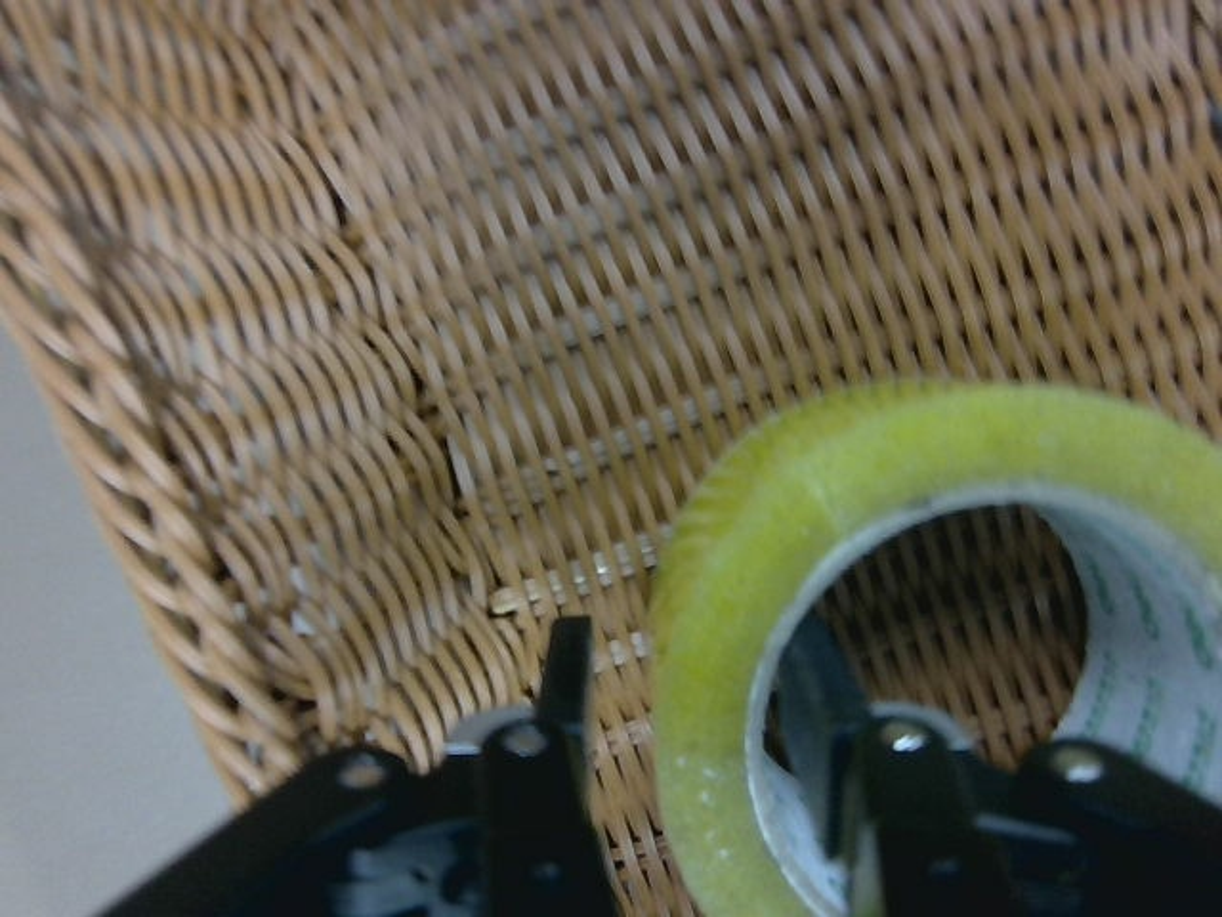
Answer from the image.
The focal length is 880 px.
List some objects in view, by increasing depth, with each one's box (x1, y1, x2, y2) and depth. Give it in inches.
- yellow tape roll: [651, 384, 1222, 917]; 5.6 in
- brown wicker basket: [0, 0, 1222, 913]; 8.0 in

